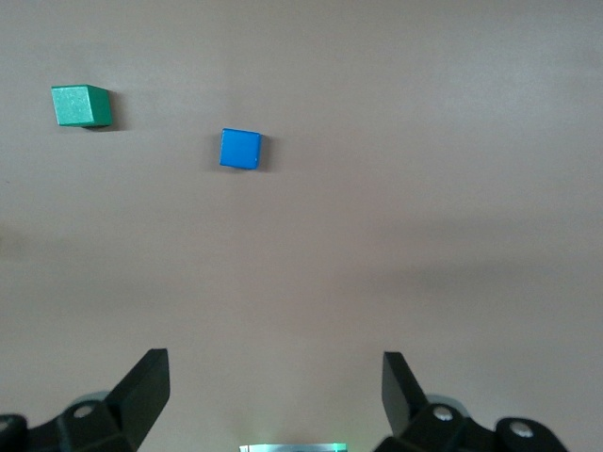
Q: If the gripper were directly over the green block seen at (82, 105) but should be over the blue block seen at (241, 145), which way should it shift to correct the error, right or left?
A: Right.
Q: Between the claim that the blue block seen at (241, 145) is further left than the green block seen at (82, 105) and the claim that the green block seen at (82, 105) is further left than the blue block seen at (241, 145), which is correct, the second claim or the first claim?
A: The second claim.
